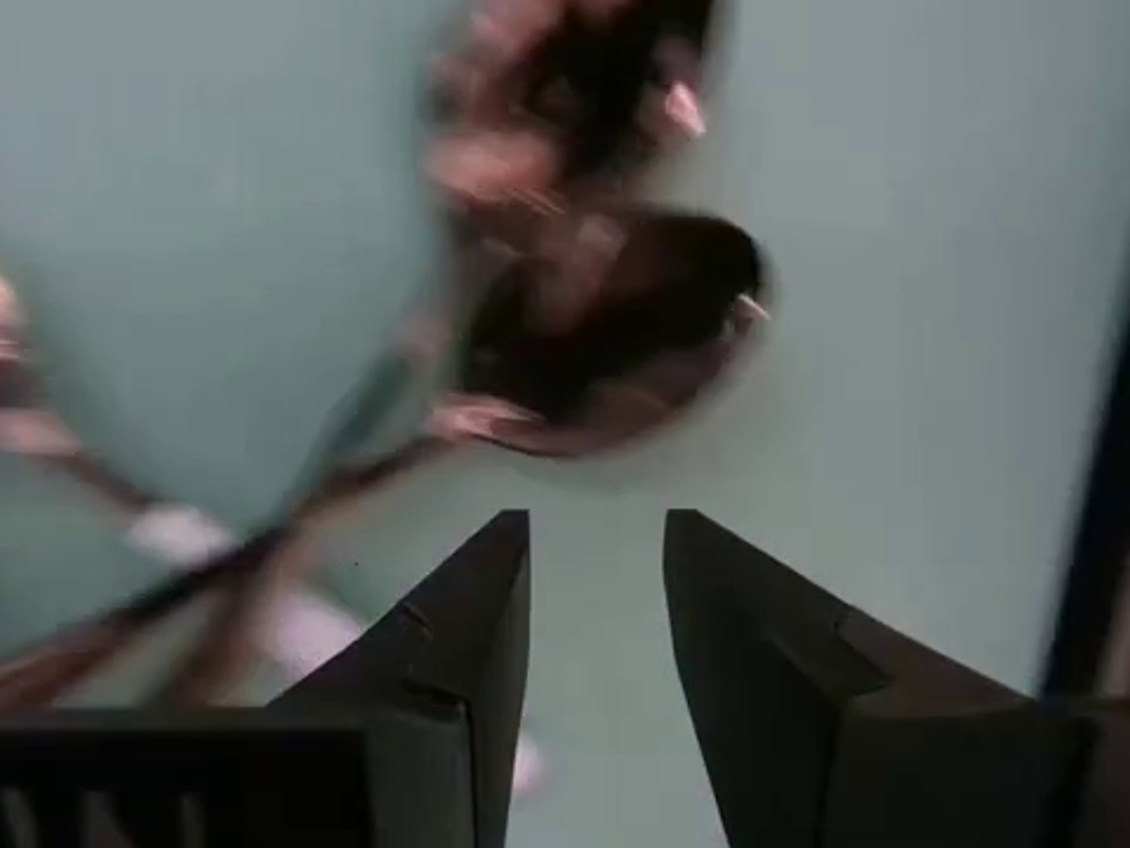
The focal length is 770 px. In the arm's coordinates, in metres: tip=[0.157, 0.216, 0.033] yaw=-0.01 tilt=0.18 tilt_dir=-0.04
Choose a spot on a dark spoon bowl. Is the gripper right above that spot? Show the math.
Dark spoon bowl: pixel (603, 330)
Where the gripper would land: (550, 426)
Error right in the image ~ 0.012 m
Error up in the image ~ 0.019 m
Image right, in the arm's axes = (cos(yaw), sin(yaw)) = (cos(-0.01), sin(-0.01)) = (1.000, -0.010)
Image up, in the arm's axes = (-sin(yaw), cos(yaw)) = (0.010, 1.000)
Move = error right * image right + error up * image up = 0.012 * (1.000, -0.010) + 0.019 * (0.010, 1.000) = (0.012, 0.019) m
Goal = tip + move = (0.157, 0.216) + (0.012, 0.019) = (0.169, 0.235) m
Distance to move = sqrt(0.012**2 + 0.019**2) = 0.022 m
Lined up (within 0.02 m)? 0.022 >= 0.02, so no
